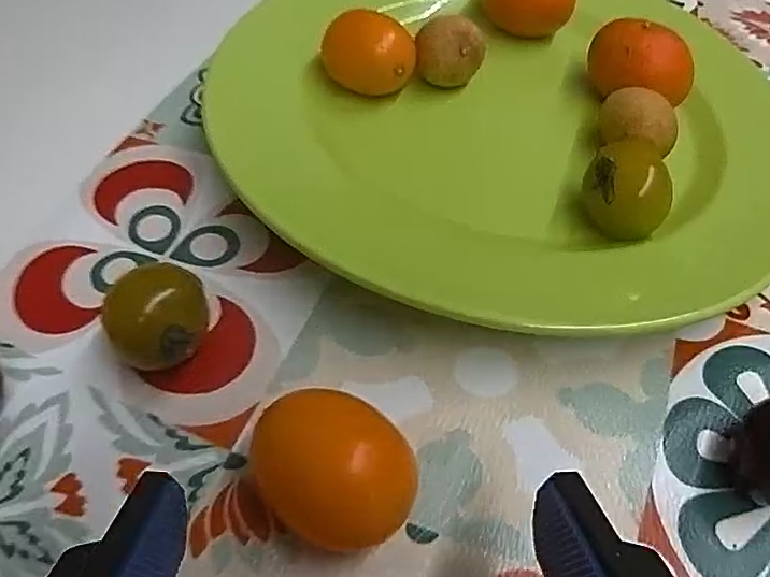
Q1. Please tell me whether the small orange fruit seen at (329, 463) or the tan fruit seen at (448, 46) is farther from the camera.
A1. tan fruit

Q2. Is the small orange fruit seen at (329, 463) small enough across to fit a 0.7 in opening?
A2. no

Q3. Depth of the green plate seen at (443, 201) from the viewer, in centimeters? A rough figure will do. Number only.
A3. 20

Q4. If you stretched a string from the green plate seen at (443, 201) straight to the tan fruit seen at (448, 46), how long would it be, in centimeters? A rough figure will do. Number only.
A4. 6

